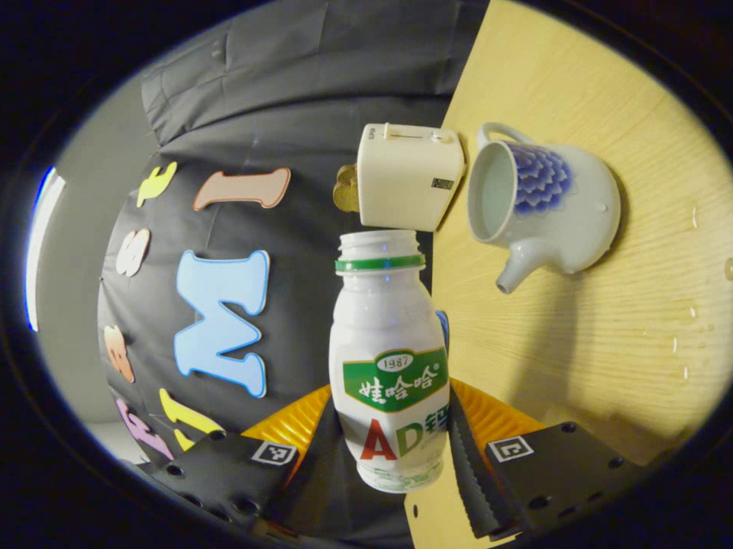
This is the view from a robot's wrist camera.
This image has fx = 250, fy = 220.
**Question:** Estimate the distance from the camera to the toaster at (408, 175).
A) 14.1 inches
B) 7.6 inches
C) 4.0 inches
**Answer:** A

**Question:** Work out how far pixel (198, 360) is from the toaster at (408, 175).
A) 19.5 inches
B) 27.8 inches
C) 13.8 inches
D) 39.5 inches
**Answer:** B

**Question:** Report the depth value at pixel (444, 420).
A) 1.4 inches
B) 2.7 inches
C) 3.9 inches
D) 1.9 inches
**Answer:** C

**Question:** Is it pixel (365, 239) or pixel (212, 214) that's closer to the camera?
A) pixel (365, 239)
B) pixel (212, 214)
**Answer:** A

